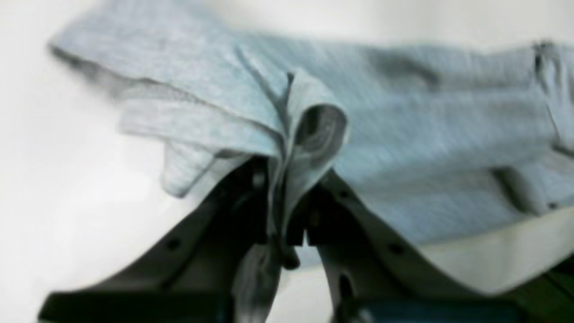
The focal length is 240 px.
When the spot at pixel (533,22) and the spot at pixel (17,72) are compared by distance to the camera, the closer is the spot at pixel (17,72).
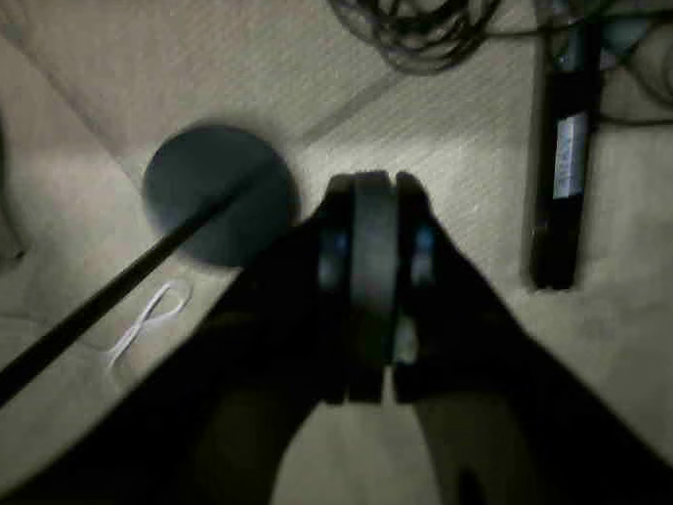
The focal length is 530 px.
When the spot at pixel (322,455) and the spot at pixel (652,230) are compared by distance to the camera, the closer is the spot at pixel (652,230).
